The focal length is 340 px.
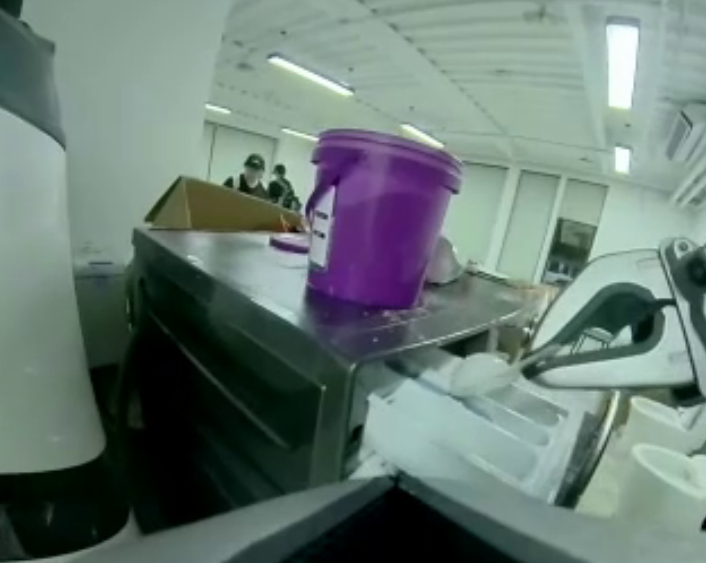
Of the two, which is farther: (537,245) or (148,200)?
(537,245)

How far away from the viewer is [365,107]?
15.332 feet

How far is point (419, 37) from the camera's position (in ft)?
9.014

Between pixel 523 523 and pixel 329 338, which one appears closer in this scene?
pixel 523 523

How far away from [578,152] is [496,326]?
190.87 inches

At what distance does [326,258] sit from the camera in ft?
1.164

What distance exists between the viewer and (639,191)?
3783 millimetres

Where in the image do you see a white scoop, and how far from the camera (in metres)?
(485, 371), 0.206 metres

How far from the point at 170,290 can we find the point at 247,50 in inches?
166.33

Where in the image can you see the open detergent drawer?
[505, 435]

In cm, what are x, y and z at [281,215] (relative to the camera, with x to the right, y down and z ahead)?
(-27.2, -25.1, 129.7)

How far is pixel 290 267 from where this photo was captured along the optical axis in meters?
0.455

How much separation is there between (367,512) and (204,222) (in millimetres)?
1168

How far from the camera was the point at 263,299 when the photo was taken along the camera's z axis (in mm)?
304

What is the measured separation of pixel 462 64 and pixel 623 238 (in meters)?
3.208

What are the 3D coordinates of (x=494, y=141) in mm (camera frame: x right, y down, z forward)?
(1977, -2039, 4479)

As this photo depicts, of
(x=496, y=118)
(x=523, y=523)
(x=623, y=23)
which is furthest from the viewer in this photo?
(x=496, y=118)

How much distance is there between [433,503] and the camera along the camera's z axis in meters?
0.084

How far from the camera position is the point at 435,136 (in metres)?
4.882
